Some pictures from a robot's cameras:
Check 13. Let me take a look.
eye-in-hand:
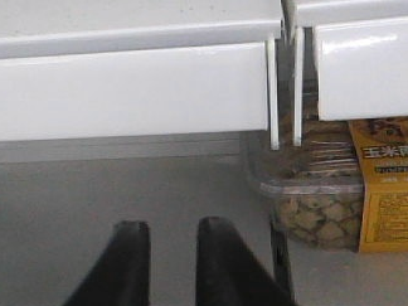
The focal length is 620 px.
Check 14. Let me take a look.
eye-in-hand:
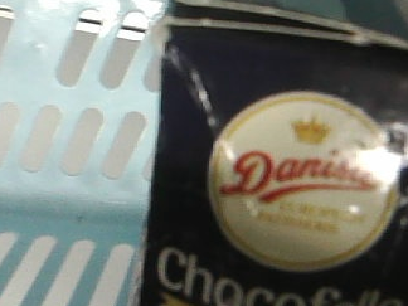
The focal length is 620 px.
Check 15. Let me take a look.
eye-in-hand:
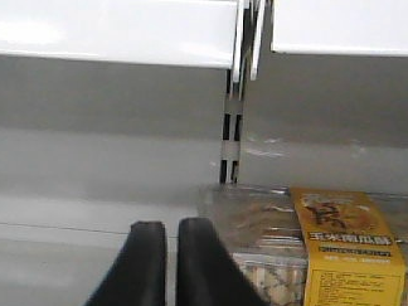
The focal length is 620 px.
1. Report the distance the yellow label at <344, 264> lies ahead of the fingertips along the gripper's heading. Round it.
roughly 30 cm
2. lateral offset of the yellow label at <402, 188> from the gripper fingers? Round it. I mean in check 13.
17 cm to the right
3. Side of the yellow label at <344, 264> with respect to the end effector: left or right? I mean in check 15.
right
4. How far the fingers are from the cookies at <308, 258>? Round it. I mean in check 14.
roughly 5 cm
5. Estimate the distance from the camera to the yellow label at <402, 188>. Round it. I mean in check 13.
roughly 44 cm
